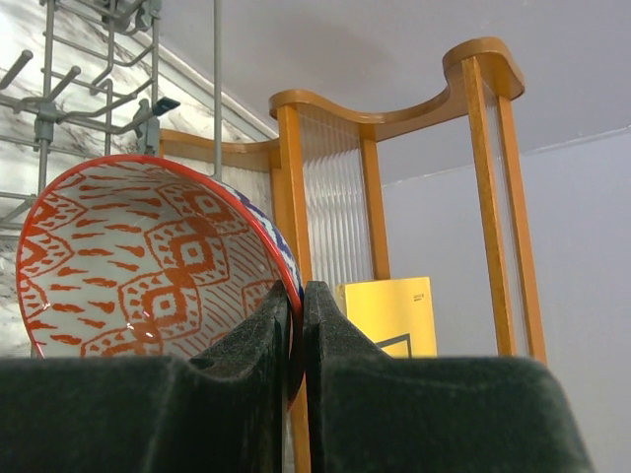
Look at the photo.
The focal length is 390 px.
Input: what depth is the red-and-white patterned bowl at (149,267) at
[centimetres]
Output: ~17.6 cm
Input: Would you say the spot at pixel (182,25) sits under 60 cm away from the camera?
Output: yes
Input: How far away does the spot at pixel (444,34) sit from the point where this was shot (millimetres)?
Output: ~374 mm
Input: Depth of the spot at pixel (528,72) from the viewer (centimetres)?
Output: ~40.1 cm
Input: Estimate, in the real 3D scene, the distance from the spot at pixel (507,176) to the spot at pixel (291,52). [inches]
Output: ~10.0 in
